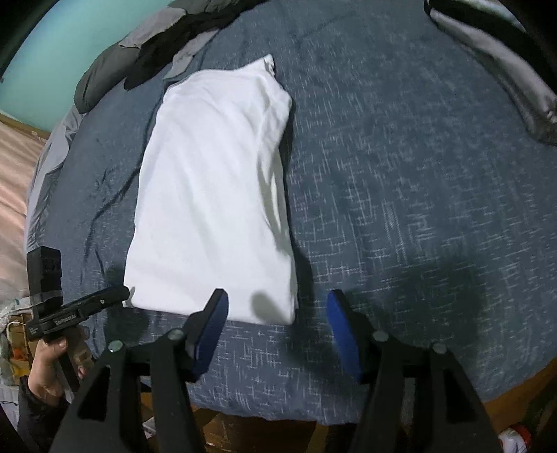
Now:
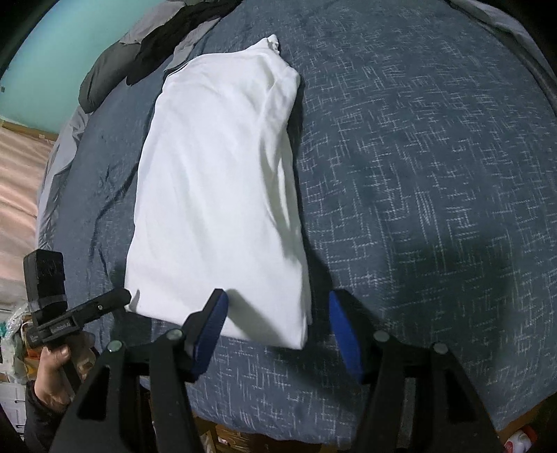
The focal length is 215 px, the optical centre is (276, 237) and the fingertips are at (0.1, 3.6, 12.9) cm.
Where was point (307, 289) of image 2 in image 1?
[294, 279]
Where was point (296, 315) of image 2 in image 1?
[285, 299]
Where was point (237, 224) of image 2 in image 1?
[237, 227]
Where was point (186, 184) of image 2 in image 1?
[190, 191]
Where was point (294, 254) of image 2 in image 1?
[285, 251]
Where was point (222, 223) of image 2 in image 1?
[224, 226]
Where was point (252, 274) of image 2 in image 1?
[251, 269]
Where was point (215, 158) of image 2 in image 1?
[217, 171]
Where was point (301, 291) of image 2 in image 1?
[290, 281]
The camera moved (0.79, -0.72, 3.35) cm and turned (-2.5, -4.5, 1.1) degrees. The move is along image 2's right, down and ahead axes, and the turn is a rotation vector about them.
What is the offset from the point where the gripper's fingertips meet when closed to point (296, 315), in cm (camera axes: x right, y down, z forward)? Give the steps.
Match in image 1: (285, 299)
Lens distortion: too large to triangulate
Estimated depth ≈ 11.1 cm
Right of the camera ≈ 1.1 cm
Down from the camera ≈ 4.3 cm
From the fingertips = (right, down, depth) − fingertips = (1.1, 4.3, 11.1) − (0.1, 3.6, 12.9) = (1.0, 0.7, -1.8) cm
If I closed now, would that point be between the fingertips? yes
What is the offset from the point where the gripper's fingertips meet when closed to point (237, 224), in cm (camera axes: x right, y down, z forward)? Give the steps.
Match in image 1: (237, 227)
Lens distortion: small
Corrected for the turn = (237, 227) rotated by (2.5, 4.5, -1.1) degrees = (254, 218)
Shift in x = 254 − 237 = 17 px
Pixels from centre = 254 − 276 = -22 px
Depth = (focal length × move right − pixels from centre × move ahead) / shift = (215 × 0.79 − (-22) × 3.35) / 17 = (169.85 − (-73.7)) / 17 = 243.55 / 17 = 14.3 cm
Right of the camera = (x − centre x) × depth / focal length = (237 − 276) × 14.3 / 215 = -2.6 cm
Down from the camera = (y − centre y) × depth / focal length = (224 − 237) × 14.3 / 215 = -0.9 cm
From the fingertips = (right, down, depth) − fingertips = (-2.6, -0.9, 14.3) − (0.1, 3.6, 12.9) = (-2.7, -4.5, 1.4) cm
If I closed now, would that point be between the fingertips? no
